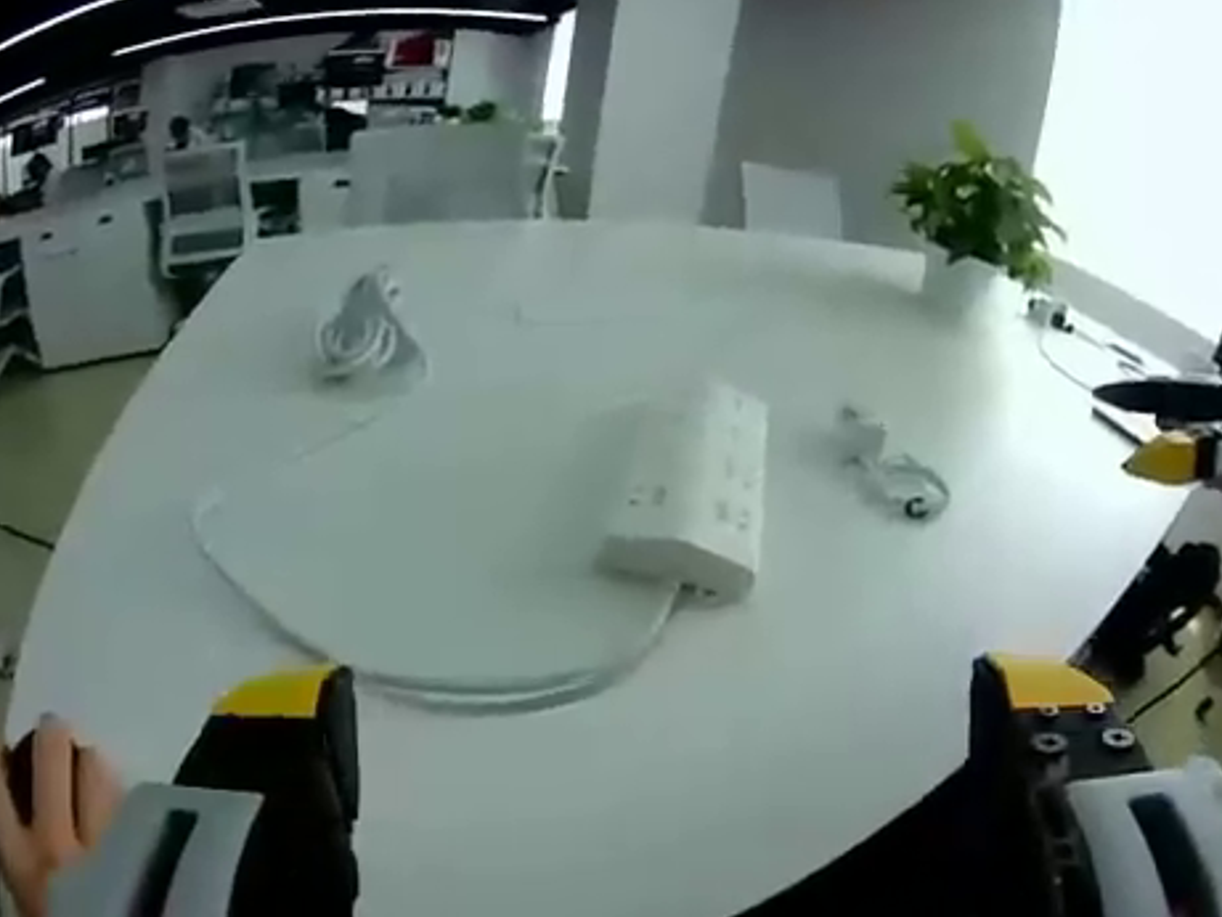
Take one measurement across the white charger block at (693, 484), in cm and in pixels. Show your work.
Physical span ≈ 8.9 cm
Endpoints: (628, 465), (761, 504)
Span in pixels = √((761 - 628)² + (504 - 465)²) = 139 px
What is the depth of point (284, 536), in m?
0.28
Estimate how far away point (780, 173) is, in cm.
156.8
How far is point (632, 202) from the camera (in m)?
2.86
